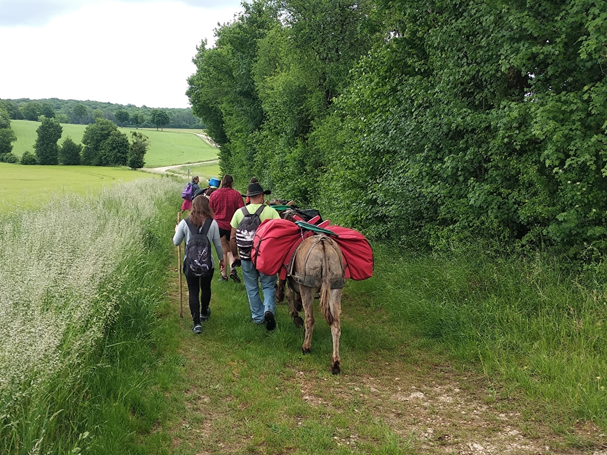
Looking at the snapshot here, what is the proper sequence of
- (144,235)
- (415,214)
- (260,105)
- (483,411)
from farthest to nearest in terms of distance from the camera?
1. (260,105)
2. (144,235)
3. (415,214)
4. (483,411)

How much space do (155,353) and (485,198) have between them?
5457mm

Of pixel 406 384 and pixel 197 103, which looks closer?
pixel 406 384

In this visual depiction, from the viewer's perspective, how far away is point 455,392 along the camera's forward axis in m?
4.83

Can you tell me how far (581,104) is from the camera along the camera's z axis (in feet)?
18.3

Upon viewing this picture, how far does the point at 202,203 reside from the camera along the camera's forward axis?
20.2 feet

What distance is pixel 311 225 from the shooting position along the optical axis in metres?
6.01

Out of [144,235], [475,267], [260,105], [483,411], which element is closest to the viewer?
[483,411]

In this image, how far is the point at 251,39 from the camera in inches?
1142

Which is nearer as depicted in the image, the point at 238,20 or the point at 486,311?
the point at 486,311

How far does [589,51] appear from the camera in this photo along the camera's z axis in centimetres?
528

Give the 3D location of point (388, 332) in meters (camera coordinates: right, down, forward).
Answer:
(1.29, 1.62, 6.56)

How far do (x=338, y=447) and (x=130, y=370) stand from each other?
2.49m

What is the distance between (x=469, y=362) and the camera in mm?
5442

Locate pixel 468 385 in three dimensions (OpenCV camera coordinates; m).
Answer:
(1.86, 1.81, 4.94)

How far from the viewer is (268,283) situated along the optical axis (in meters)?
6.69

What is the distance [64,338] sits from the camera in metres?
3.86

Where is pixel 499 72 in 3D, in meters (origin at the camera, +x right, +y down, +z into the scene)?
(3.04, -2.43, 6.88)

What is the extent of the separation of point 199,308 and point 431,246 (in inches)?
189

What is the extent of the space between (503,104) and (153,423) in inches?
248

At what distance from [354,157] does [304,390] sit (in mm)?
6908

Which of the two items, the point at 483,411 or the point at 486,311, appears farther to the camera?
the point at 486,311

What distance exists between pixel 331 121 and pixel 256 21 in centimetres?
1943
